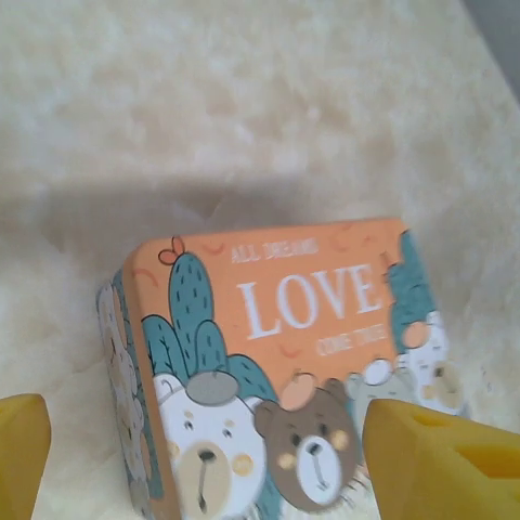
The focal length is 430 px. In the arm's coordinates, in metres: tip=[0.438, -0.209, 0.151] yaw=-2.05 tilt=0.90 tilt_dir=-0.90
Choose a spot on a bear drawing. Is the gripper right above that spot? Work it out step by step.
Bear drawing: at (216, 446)
Where the gripper would land: (75, 415)
Gap right in the image ~ 0.039 m
Gap up in the image ~ -0.011 m
Image right, in the arm's axes = (cos(yaw), sin(yaw)) = (cos(-2.05), sin(-2.05)) = (-0.461, -0.887)
Image up, in the arm's axes = (-sin(yaw), cos(yaw)) = (0.887, -0.461)
Move = gap right * image right + gap up * image up = 0.039 * (-0.461, -0.887) + (-0.011) * (0.887, -0.461) = (-0.028, -0.030) m
Target = tip + move = (0.438, -0.209) + (-0.028, -0.030) = (0.410, -0.239) m
Length of the move = sqrt((-0.028)**2 + (-0.030)**2) = 0.041 m
Lined up (within 0.02 m)? 0.041 >= 0.02, so no
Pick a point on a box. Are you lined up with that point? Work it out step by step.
Box: at (255, 341)
Where the gripper would land: (75, 415)
Gap right in the image ~ 0.057 m
Gap up in the image ~ 0.031 m
Image right, in the arm's axes = (cos(yaw), sin(yaw)) = (cos(-2.05), sin(-2.05)) = (-0.461, -0.887)
Image up, in the arm's axes = (-sin(yaw), cos(yaw)) = (0.887, -0.461)
Move = gap right * image right + gap up * image up = 0.057 * (-0.461, -0.887) + 0.031 * (0.887, -0.461) = (0.001, -0.065) m
Target = tip + move = (0.438, -0.209) + (0.001, -0.065) = (0.439, -0.274) m
Length of the move = sqrt(0.001**2 + (-0.065)**2) = 0.065 m
Lined up (within 0.02 m)? 0.065 >= 0.02, so no
